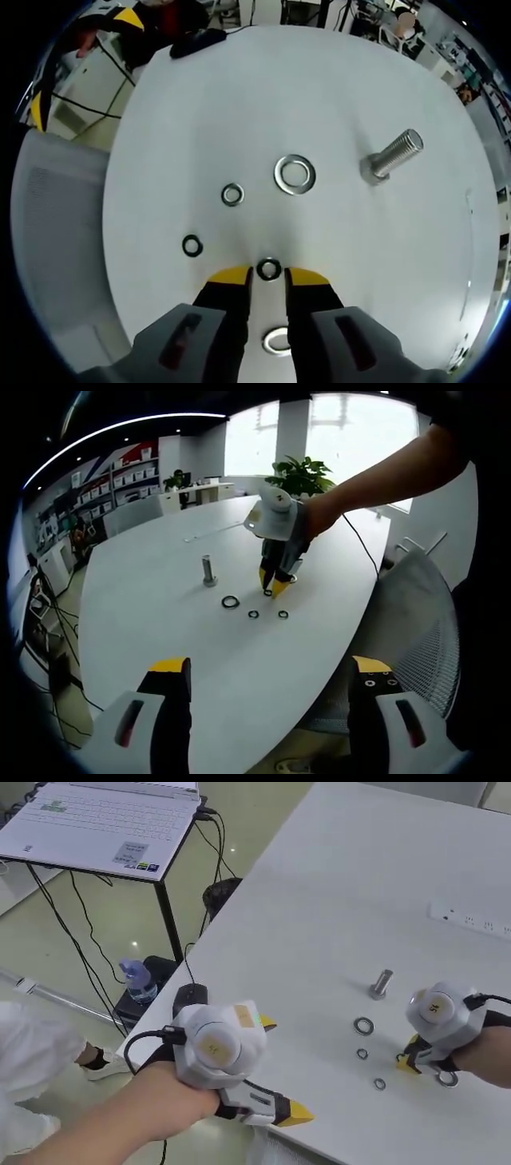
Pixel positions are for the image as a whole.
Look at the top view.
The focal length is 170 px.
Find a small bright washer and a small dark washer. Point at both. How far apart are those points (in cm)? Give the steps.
Small bright washer: at (233, 194), depth ≈ 13.7 cm
Small dark washer: at (268, 268), depth ≈ 12.2 cm
Gap across the image ≈ 6.5 cm
Depth gap = 13.7 − 12.2 = 1.5 cm
Distance = √(gap across the image² + depth gap²) = √(6.5² + 1.5²) = 6.7 cm
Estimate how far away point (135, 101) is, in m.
0.176
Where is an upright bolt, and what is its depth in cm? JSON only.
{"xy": [391, 158], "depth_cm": 10.1}
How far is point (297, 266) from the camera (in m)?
0.123
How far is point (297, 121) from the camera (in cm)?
15.5
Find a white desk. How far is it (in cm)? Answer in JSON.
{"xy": [160, 144], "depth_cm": 15.2}
